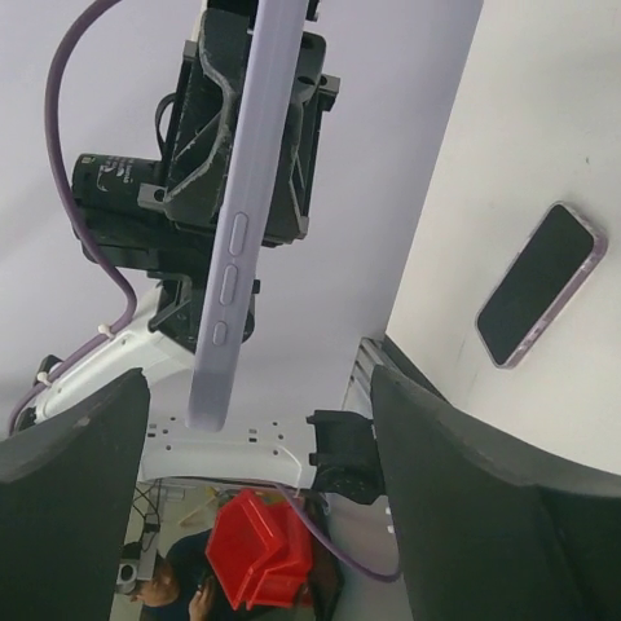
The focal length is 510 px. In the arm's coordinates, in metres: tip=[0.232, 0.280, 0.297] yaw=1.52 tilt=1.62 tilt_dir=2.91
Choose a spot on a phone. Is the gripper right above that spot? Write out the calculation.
Phone: pixel (567, 246)
Going straight down, the gripper lands: right of the image
Gap right in the image ≈ -0.048 m
Gap up in the image ≈ 0.252 m
Image right, in the arm's axes = (cos(yaw), sin(yaw)) = (cos(1.52), sin(1.52)) = (0.051, 0.999)
Image up, in the arm's axes = (-sin(yaw), cos(yaw)) = (-0.999, 0.051)
Move = gap right × image right + gap up × image up = -0.048 × (0.051, 0.999) + 0.252 × (-0.999, 0.051) = (-0.254, -0.035) m
Target = tip + move = (0.232, 0.280) + (-0.254, -0.035) = (-0.022, 0.245) m
Distance to move = √((-0.254)² + (-0.035)²) = 0.256 m
Lined up (within 0.02 m)? 0.256 ≥ 0.02, so no
